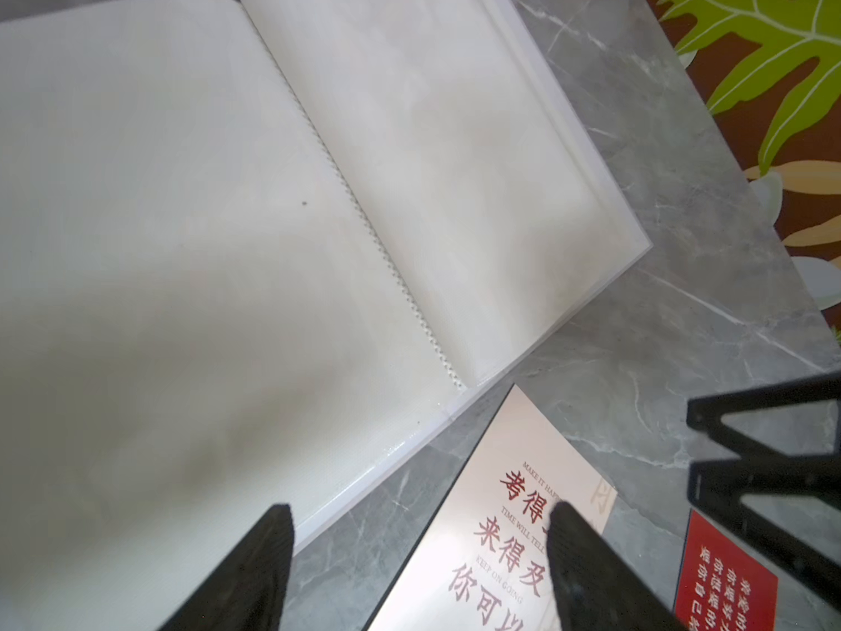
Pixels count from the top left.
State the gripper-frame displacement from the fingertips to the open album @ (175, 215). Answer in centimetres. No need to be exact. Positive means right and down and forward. -11, -5, 10
